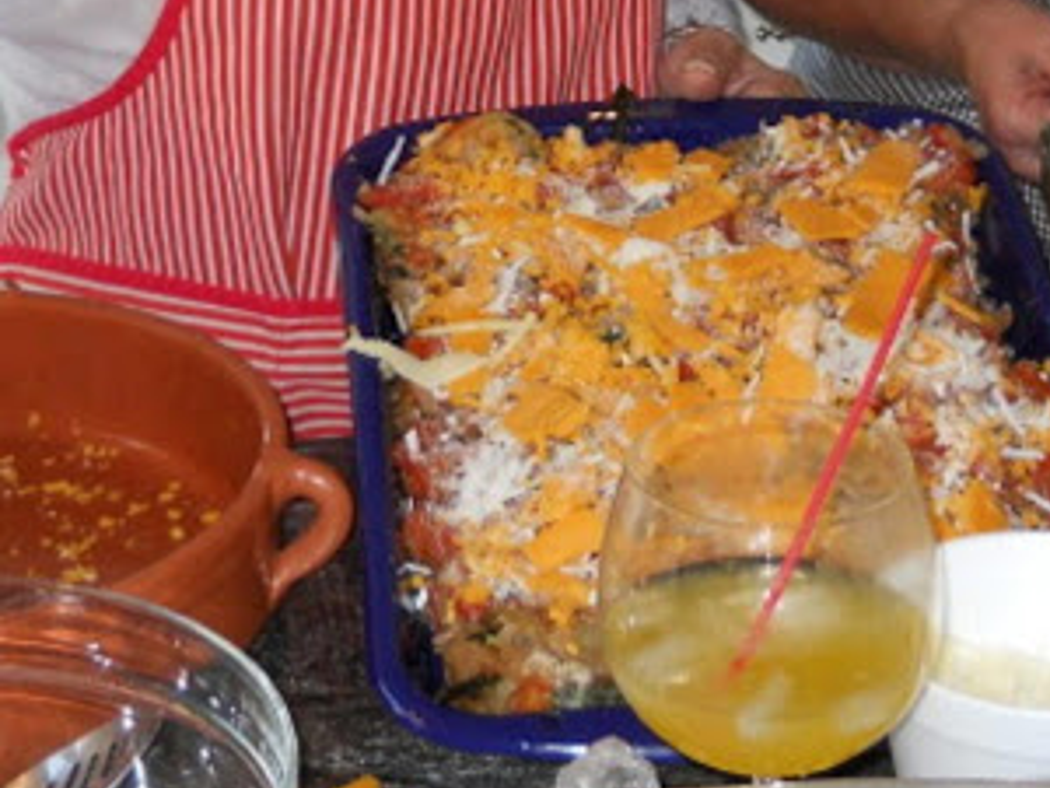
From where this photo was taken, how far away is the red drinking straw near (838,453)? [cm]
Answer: ~127.0 cm
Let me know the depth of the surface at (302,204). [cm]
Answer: ~172.1 cm
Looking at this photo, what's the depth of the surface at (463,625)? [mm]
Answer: ~1380 mm
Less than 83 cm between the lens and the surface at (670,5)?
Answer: No
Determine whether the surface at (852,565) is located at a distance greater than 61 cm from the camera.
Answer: Yes
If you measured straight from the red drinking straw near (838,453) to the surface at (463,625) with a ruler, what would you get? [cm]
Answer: ~18.8 cm
